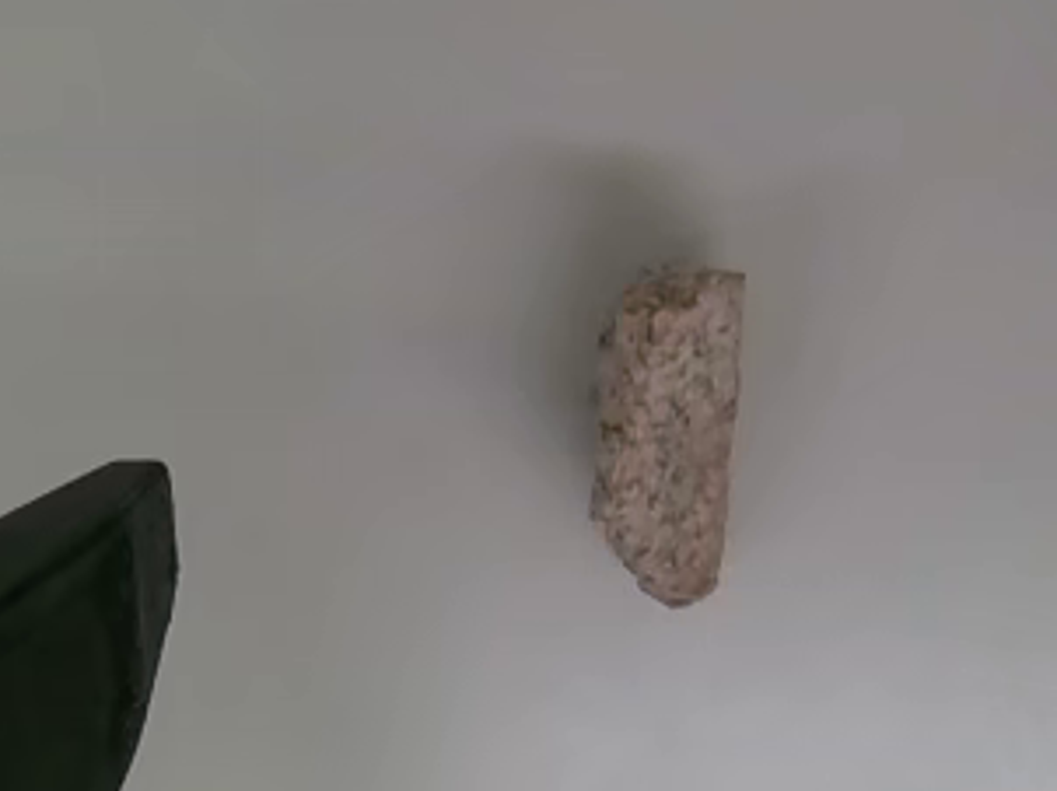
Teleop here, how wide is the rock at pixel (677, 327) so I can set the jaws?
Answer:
2.3 centimetres
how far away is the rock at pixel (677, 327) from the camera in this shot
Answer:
23.8 centimetres
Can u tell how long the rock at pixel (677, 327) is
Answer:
6.0 centimetres
